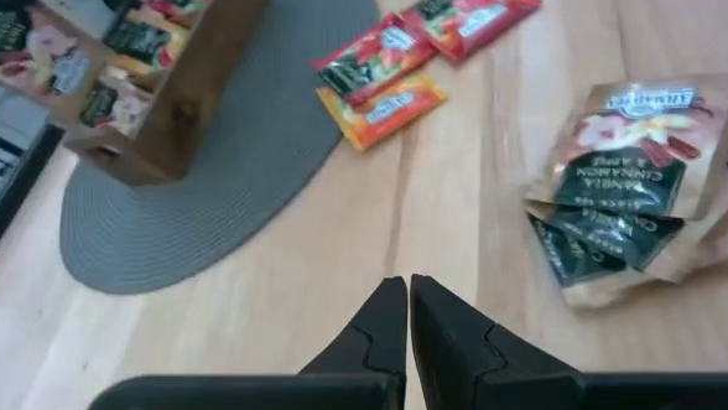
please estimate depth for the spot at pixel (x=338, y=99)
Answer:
0.277 m
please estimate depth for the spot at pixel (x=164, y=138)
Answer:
0.326 m
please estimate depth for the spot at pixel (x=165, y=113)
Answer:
0.328 m
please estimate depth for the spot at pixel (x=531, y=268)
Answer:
0.174 m
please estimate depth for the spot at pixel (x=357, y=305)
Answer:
0.205 m
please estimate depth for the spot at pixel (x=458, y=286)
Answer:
0.186 m
